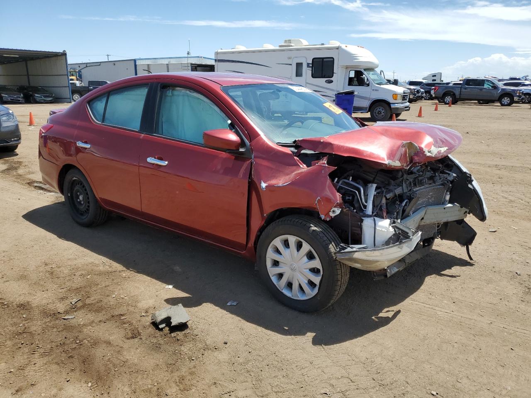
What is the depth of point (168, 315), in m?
3.148
